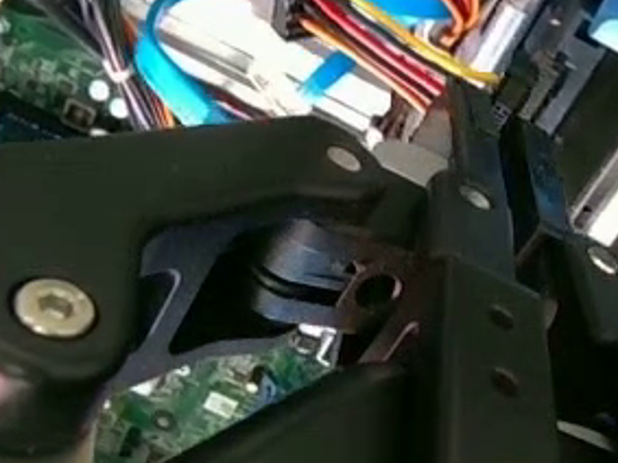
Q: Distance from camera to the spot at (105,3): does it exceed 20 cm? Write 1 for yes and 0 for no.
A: 1
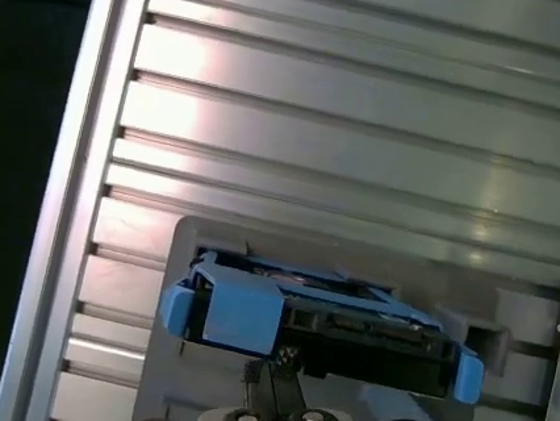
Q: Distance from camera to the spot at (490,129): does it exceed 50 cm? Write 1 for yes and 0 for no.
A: 0
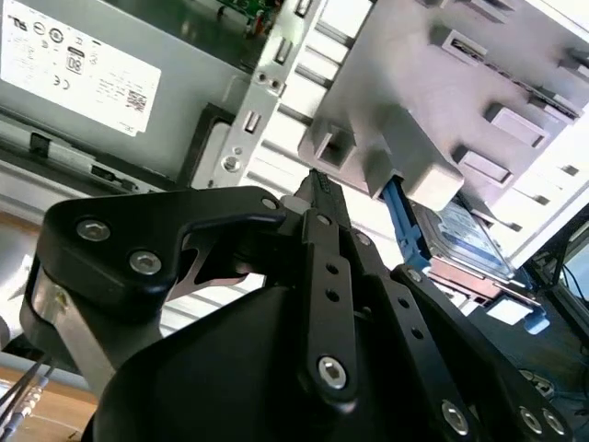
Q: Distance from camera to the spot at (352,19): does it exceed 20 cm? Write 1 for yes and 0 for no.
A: 1
